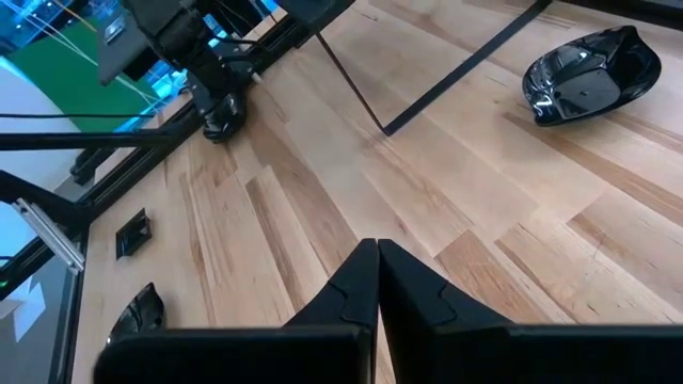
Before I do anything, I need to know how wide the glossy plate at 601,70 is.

2.4 inches

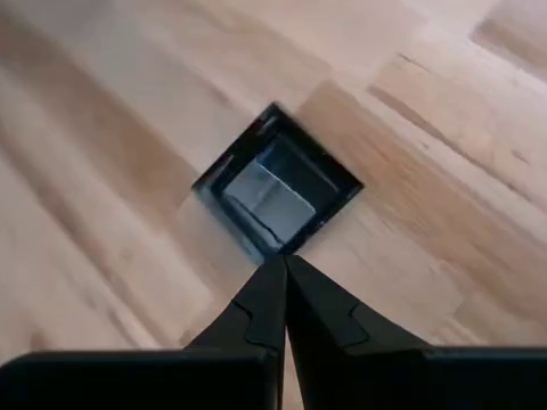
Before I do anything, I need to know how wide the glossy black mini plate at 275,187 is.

2.6 inches

